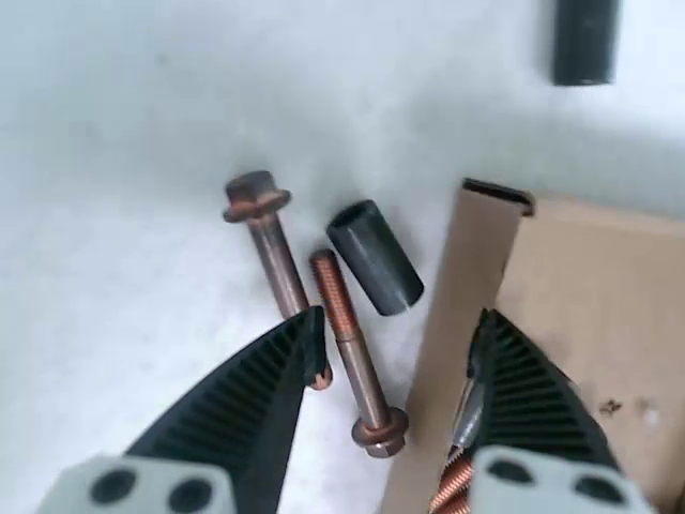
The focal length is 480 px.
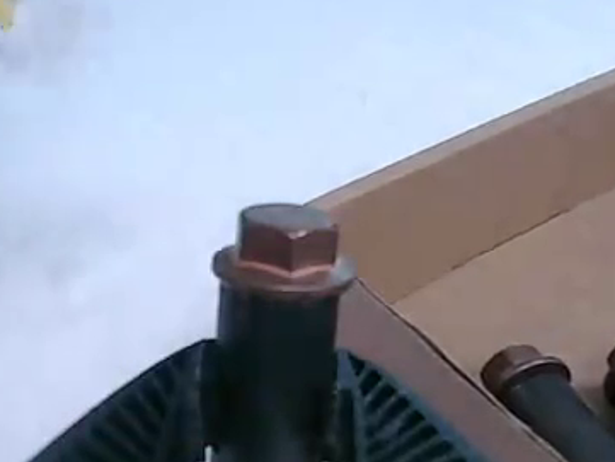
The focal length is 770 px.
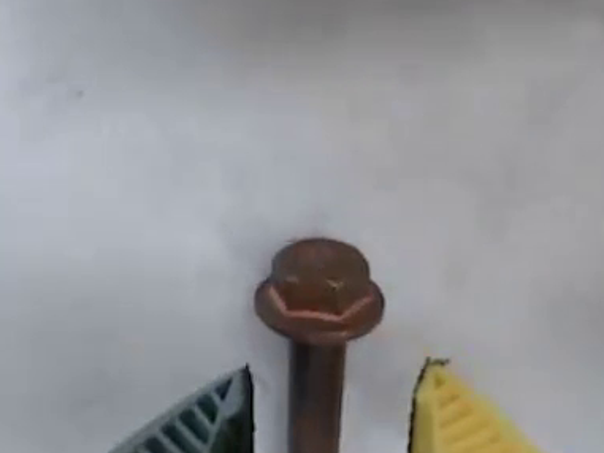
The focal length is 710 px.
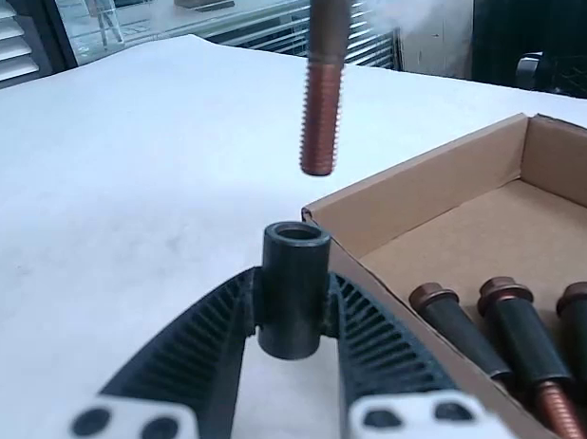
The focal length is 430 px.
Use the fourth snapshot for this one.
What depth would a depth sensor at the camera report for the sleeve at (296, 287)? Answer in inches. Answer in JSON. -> {"value_in": 4.6}
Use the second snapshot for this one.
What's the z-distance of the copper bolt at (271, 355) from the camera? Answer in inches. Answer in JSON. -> {"value_in": 4.5}
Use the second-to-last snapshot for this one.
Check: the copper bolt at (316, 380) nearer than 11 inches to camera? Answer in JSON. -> {"value": true}
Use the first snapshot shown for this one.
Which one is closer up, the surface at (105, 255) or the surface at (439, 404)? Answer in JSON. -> {"value": "surface at (105, 255)"}
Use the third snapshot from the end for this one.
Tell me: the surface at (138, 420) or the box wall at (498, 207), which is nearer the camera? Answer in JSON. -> {"value": "surface at (138, 420)"}
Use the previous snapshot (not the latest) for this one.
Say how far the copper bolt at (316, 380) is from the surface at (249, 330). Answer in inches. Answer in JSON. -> {"value_in": 0.7}
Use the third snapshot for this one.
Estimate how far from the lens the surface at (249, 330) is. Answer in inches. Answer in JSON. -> {"value_in": 5.1}
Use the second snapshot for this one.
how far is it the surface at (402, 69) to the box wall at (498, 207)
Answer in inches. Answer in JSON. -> {"value_in": 5.1}
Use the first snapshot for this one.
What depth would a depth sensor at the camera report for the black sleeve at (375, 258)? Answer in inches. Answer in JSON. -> {"value_in": 5.7}
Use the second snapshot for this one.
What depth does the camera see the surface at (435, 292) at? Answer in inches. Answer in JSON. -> {"value_in": 9.1}
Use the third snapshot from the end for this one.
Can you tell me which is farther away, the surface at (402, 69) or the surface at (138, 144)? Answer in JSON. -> {"value": "surface at (402, 69)"}
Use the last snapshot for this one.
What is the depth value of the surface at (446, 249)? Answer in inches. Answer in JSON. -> {"value_in": 8.8}
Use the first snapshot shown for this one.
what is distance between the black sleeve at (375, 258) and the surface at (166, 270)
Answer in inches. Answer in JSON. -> {"value_in": 2.5}
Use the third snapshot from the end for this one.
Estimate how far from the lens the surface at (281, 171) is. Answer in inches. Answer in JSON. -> {"value_in": 10.9}
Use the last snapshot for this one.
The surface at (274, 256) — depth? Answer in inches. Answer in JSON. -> {"value_in": 4.6}
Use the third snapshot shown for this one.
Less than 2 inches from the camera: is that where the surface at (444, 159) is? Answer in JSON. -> {"value": false}
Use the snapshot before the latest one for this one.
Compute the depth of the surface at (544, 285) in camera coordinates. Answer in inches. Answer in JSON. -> {"value_in": 5.0}
